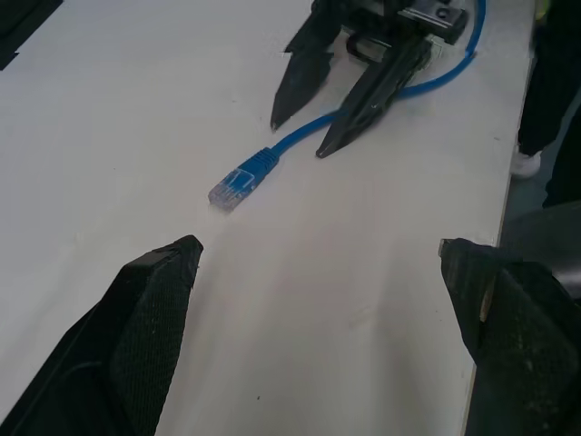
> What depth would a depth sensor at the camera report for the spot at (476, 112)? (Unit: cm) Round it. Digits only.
20
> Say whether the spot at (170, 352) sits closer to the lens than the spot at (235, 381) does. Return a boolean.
True
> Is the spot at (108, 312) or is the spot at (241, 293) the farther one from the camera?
spot at (241, 293)
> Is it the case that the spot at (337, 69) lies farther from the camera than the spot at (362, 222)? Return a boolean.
True
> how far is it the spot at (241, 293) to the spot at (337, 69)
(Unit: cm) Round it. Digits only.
15
